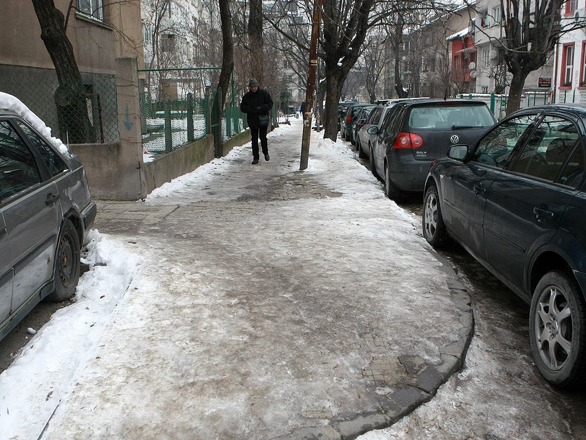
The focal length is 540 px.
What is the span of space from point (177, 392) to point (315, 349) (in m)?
0.98

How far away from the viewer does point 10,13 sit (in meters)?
10.6

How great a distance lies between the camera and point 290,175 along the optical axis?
1230cm

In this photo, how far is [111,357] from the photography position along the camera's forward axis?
3467 millimetres

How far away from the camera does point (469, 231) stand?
16.1 ft

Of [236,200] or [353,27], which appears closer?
[236,200]

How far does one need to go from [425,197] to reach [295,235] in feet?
5.45

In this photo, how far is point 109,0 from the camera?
1502 centimetres

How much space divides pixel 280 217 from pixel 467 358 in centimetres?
417

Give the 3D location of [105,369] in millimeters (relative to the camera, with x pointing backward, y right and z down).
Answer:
(-3322, -1149, 911)

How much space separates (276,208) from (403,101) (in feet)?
14.6

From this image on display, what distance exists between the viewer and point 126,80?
27.5ft

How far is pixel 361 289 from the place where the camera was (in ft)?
15.4

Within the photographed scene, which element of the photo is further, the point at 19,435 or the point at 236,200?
the point at 236,200

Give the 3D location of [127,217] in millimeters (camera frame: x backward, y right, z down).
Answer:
(-7574, -2301, -28)

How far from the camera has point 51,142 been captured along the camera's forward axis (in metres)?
4.74

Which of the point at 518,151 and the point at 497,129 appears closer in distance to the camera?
the point at 518,151

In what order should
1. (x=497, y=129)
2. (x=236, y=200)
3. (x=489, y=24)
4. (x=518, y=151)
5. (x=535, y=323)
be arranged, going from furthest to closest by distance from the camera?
1. (x=489, y=24)
2. (x=236, y=200)
3. (x=497, y=129)
4. (x=518, y=151)
5. (x=535, y=323)

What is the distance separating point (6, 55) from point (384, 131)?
24.5 feet

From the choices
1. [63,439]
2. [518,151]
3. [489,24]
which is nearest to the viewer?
[63,439]

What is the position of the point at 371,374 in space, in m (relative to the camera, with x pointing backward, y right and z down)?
(-3.35, 0.48, 0.95)

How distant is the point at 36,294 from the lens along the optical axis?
379cm

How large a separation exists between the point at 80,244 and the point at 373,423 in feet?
10.7
